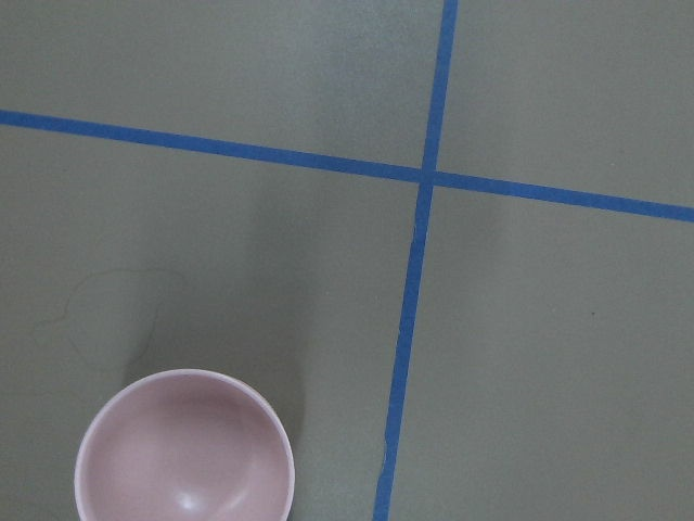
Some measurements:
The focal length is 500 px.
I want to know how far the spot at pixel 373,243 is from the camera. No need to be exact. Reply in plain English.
From the viewpoint of this photo, the spot at pixel 373,243 is 349 millimeters away.

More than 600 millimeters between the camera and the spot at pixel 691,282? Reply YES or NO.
NO.

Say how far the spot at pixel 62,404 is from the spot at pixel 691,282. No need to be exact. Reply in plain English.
The estimated distance from the spot at pixel 691,282 to the spot at pixel 62,404 is 445 millimeters.

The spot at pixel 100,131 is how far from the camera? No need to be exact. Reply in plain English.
The scene depth at the spot at pixel 100,131 is 346 millimeters.

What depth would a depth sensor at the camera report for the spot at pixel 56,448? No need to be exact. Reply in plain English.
The distance from the camera to the spot at pixel 56,448 is 336 millimeters.

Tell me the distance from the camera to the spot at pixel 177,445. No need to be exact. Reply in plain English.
In this image, the depth of the spot at pixel 177,445 is roughly 331 millimeters.

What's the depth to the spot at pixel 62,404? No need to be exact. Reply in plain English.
From the look of it, the spot at pixel 62,404 is 337 millimeters from the camera.

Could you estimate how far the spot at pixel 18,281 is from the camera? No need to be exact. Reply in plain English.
From the viewpoint of this photo, the spot at pixel 18,281 is 340 millimeters away.

